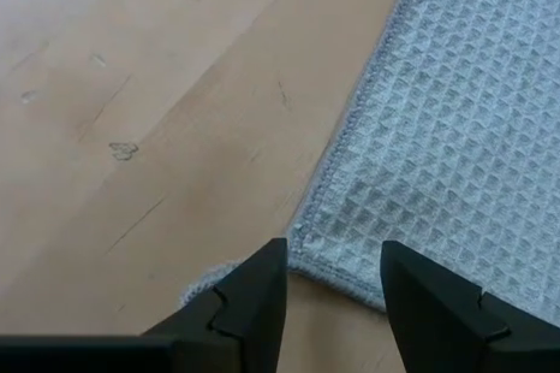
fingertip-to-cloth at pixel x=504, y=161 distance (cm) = 9.1
